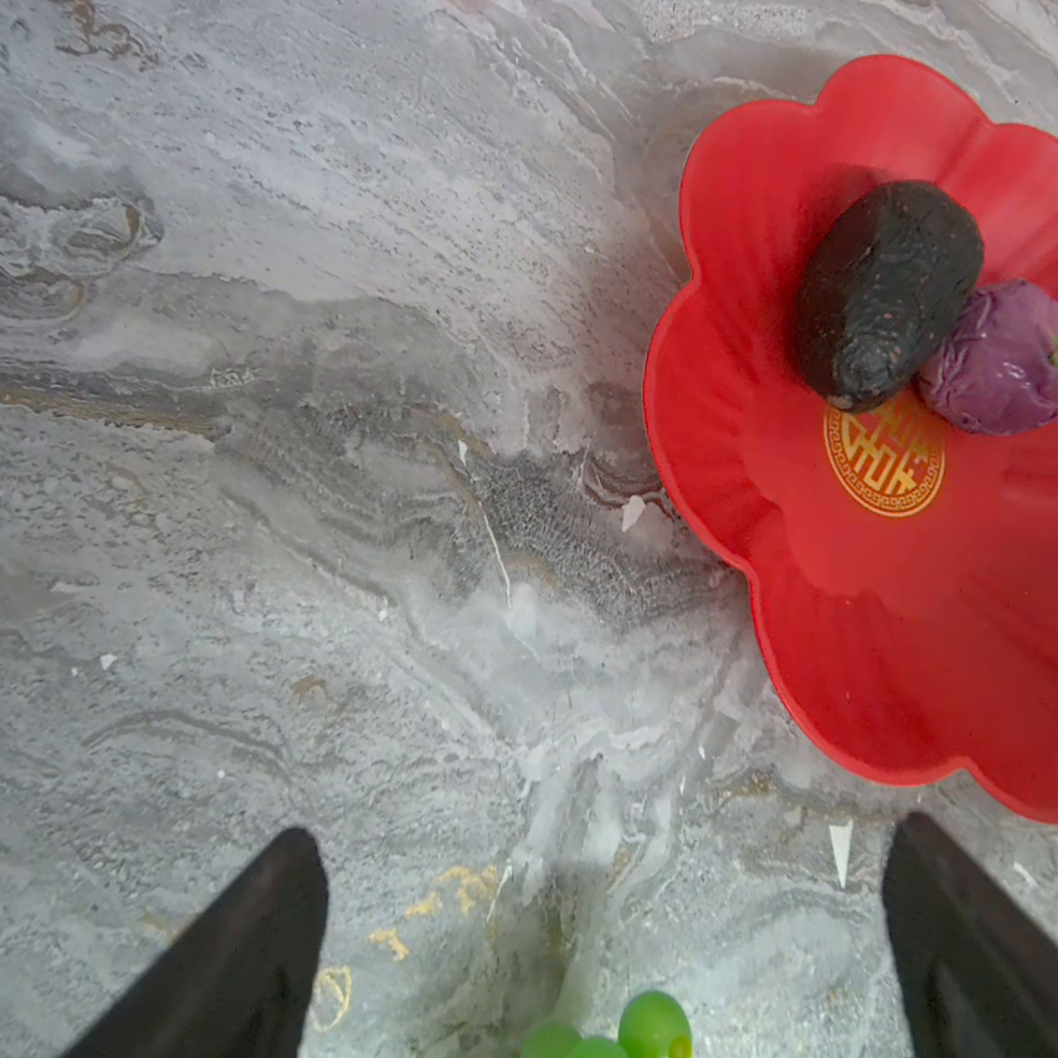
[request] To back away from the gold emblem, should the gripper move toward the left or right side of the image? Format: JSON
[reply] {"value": "left"}
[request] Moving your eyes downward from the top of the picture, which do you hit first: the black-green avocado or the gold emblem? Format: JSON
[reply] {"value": "the black-green avocado"}
